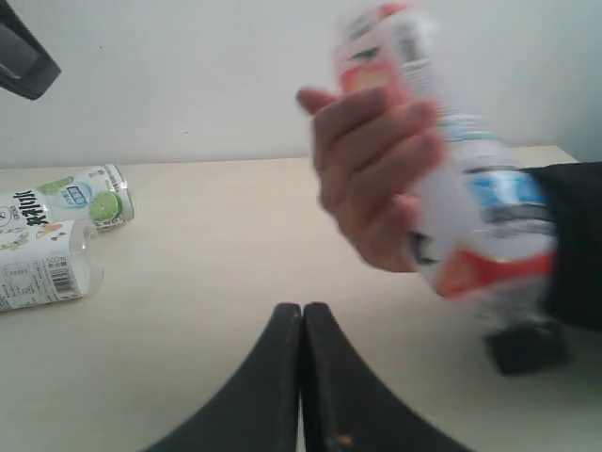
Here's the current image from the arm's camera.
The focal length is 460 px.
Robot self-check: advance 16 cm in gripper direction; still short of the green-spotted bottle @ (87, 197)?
yes
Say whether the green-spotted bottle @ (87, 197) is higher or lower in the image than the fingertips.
In the image, the green-spotted bottle @ (87, 197) appears higher than the fingertips.
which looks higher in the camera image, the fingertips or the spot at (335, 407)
The fingertips are higher in the camera image.
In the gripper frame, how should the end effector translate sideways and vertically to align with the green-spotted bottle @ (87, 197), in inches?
You'd move 8.2 in left and 3.0 in down.
